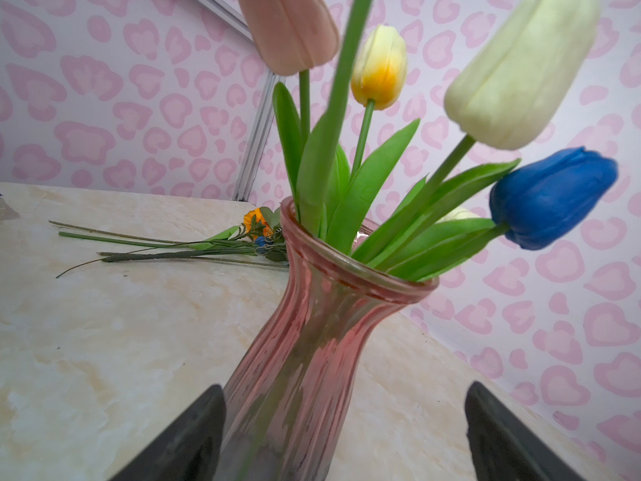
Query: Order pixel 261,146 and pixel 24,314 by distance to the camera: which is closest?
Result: Pixel 24,314.
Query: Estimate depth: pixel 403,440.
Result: Roughly 31.3 cm.
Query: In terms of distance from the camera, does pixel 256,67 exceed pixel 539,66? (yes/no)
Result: Yes.
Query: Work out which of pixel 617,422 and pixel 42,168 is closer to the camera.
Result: Pixel 617,422.
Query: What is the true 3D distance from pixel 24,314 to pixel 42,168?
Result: Roughly 40.4 cm.
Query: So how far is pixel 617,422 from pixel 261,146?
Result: Roughly 98.2 cm.
